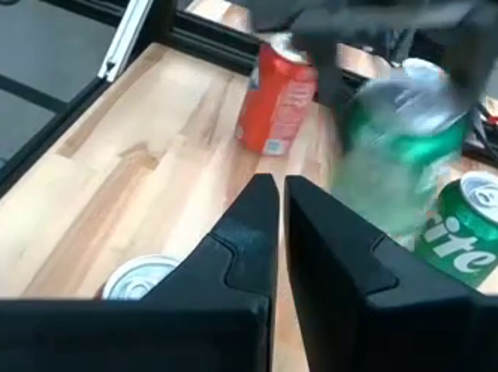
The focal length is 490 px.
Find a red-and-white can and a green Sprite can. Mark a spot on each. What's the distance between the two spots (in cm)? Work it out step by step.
Red-and-white can: at (281, 90), depth ~ 46.0 cm
Green Sprite can: at (404, 127), depth ~ 26.5 cm
Gap in the image plane ~ 6.0 cm
Depth gap = 46.0 - 26.5 = 19.5 cm
Total distance = sqrt(gap in the image plane**2 + depth gap**2) = sqrt(6.0**2 + 19.5**2) = 20.4 cm
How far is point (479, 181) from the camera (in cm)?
37.0
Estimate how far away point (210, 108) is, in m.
0.56
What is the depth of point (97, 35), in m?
2.18
